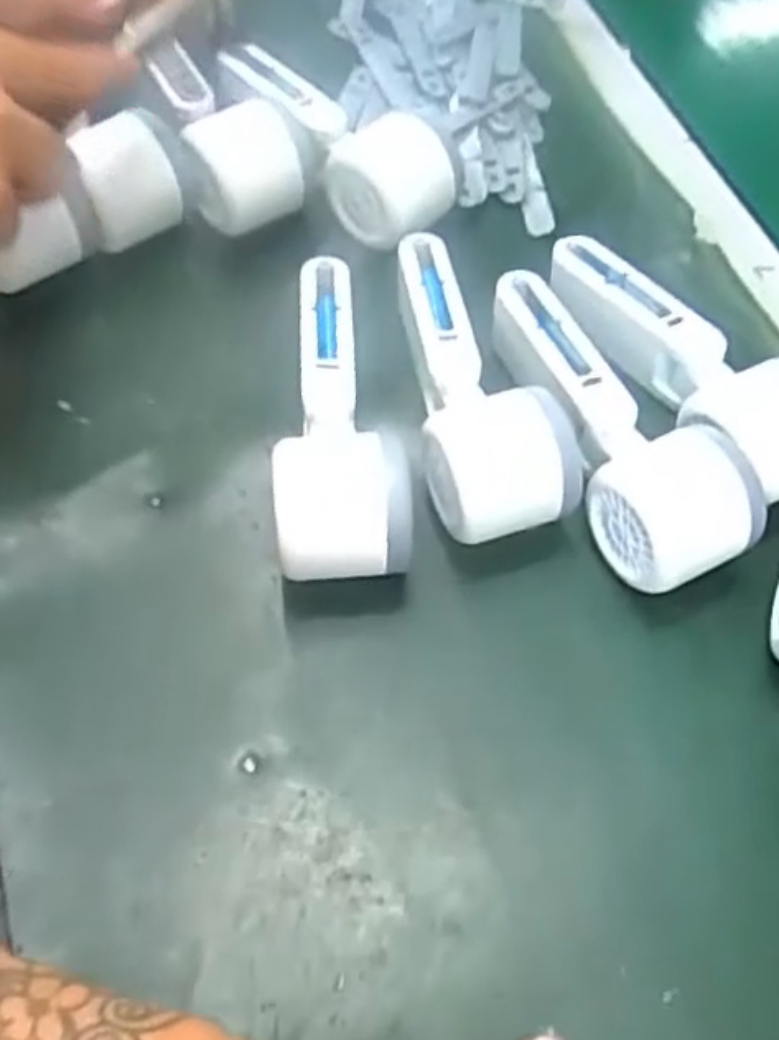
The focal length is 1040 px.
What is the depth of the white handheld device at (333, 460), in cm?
46.7
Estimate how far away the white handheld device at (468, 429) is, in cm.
48.3
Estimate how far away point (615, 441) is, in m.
0.45
